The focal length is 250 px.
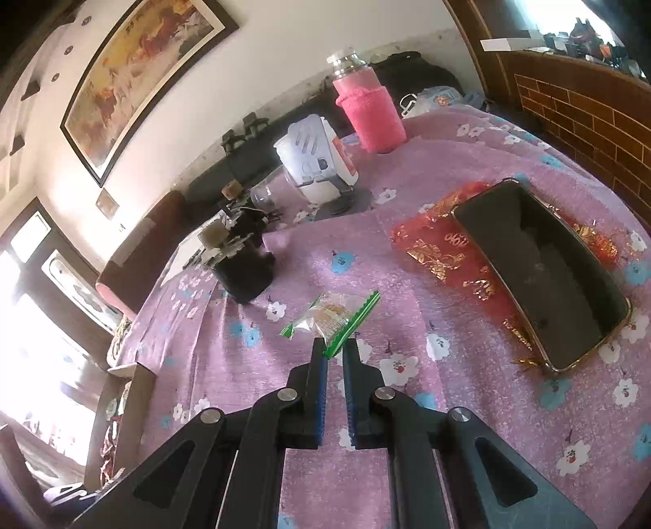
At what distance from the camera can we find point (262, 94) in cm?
119.8

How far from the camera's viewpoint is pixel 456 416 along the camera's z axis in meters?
0.065

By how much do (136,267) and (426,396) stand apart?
5.391ft

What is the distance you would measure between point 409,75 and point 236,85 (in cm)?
103.9

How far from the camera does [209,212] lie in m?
1.513

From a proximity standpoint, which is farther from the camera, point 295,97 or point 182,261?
point 295,97

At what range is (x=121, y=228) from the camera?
6.251 ft

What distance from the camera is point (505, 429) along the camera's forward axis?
88 millimetres

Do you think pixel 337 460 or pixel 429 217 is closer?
pixel 337 460

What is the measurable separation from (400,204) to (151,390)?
413 mm

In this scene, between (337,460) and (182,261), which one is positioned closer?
(337,460)

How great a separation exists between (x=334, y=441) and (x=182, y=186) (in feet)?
6.885

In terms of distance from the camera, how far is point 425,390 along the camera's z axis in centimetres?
12.7

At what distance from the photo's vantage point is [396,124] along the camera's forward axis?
33.3 centimetres

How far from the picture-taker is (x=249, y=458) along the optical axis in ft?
0.164

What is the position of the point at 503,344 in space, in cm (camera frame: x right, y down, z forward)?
(9.8, 3.7, 11.6)

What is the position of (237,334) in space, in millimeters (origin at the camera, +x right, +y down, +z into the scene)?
(-99, 58, 247)

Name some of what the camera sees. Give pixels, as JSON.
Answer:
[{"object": "clear green-edged wrapper", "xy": [331, 317]}]
